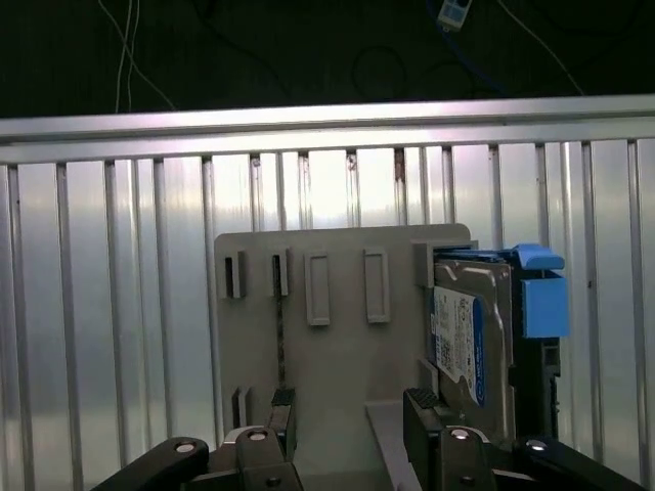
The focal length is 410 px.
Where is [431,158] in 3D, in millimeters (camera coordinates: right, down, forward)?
(88, -77, 338)

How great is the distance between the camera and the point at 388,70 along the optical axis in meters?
1.15

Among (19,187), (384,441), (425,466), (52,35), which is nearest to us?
(425,466)

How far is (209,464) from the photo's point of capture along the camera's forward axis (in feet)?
0.35

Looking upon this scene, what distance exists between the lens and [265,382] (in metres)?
0.33

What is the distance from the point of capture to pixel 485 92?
3.803 feet

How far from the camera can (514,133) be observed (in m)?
0.34

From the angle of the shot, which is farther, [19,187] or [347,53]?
[347,53]

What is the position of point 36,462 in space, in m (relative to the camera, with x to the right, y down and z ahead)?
(-0.237, 0.175, 0.330)

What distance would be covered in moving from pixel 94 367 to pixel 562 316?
339mm

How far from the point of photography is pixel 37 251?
330 mm

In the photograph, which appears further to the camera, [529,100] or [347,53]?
[347,53]

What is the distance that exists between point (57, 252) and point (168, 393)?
0.15 m

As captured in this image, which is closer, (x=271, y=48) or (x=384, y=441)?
(x=384, y=441)

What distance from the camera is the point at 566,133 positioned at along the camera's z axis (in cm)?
33.9

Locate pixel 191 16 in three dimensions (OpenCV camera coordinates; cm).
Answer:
(-38.0, -66.7, 115.0)

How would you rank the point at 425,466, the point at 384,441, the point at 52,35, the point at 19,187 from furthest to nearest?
1. the point at 52,35
2. the point at 19,187
3. the point at 384,441
4. the point at 425,466

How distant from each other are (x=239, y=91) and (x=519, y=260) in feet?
3.68

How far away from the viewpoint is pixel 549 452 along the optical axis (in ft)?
0.34

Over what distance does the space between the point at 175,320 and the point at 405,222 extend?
207mm

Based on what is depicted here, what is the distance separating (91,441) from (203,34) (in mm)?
1138

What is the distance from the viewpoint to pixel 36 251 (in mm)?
330

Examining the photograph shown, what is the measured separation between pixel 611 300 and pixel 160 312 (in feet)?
1.24
